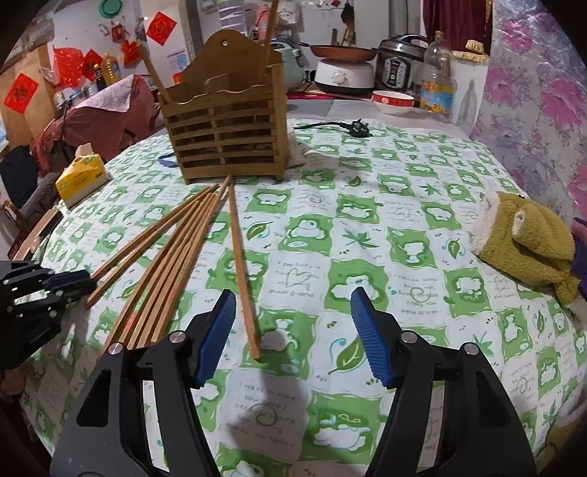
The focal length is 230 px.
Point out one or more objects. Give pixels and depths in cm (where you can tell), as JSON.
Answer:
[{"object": "red bowl", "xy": [393, 101], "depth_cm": 47.6}, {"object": "black plug", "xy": [358, 128], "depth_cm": 35.9}, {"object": "green plush cloth", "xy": [528, 246]}, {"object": "holder", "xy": [224, 136], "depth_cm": 23.8}, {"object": "single chopstick", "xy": [242, 264], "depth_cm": 17.4}]

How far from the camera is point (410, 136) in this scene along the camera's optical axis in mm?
363

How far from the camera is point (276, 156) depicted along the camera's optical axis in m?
0.249

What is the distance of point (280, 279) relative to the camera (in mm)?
162

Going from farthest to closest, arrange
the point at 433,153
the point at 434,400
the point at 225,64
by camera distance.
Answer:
the point at 433,153 → the point at 225,64 → the point at 434,400

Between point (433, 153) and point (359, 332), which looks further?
point (433, 153)

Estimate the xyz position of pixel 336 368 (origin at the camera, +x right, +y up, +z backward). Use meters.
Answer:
(0.025, -0.077, -0.112)

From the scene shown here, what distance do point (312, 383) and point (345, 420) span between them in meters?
0.030

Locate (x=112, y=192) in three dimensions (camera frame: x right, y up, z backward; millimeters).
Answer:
(-320, 76, -298)

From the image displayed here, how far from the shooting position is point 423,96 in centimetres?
49.6

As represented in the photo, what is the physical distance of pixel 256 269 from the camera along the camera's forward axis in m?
0.171

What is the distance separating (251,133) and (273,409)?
0.254m

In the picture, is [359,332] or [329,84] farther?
[329,84]

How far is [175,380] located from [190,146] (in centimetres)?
26.6

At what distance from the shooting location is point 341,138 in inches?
13.96

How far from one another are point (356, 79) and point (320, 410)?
84.2cm

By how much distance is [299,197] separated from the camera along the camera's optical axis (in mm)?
231

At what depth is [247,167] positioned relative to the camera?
0.261m
